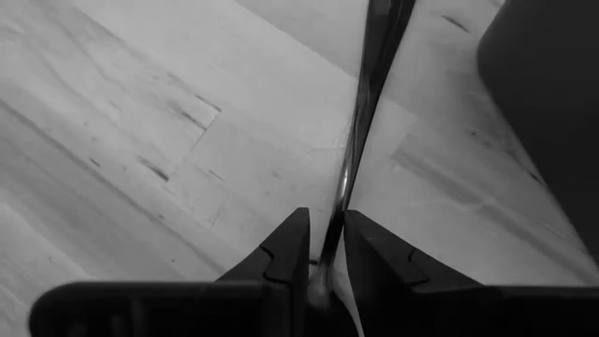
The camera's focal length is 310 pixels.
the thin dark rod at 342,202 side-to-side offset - Right: 0.007 meters
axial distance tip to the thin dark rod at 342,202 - 0.016 meters
